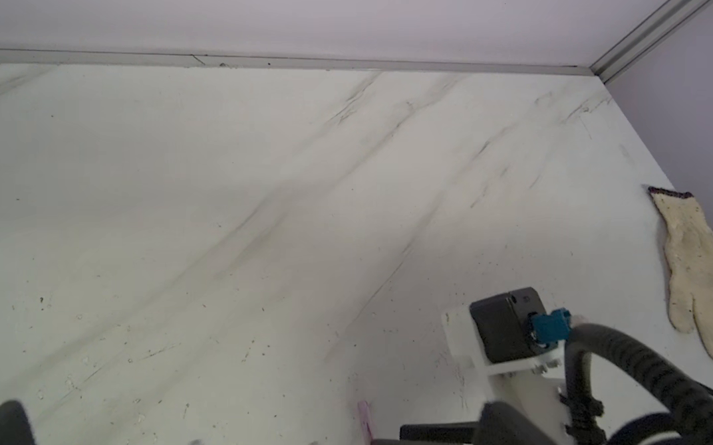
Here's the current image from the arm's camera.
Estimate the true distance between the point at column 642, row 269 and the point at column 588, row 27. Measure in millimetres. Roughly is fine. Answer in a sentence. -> A straight line from the point at column 642, row 269 to the point at column 588, row 27 would be 346 mm long.
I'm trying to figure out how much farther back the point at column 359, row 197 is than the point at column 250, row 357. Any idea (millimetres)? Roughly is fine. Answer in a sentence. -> The additional distance from the camera to the point at column 359, row 197, beyond the point at column 250, row 357, is 118 mm.
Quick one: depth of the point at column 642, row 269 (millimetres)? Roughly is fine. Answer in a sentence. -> The estimated depth of the point at column 642, row 269 from the camera is 630 mm.
